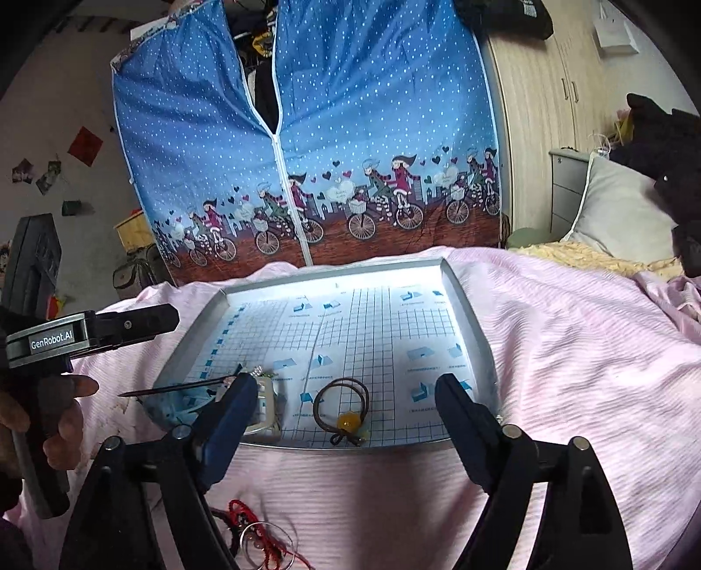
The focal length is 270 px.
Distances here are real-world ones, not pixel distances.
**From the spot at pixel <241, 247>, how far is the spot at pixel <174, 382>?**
83.3 centimetres

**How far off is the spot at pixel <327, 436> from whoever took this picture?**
20.8 centimetres

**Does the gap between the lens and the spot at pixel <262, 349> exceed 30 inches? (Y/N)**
N

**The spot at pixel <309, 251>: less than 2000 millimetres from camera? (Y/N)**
Y

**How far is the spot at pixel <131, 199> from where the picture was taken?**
169.6 centimetres

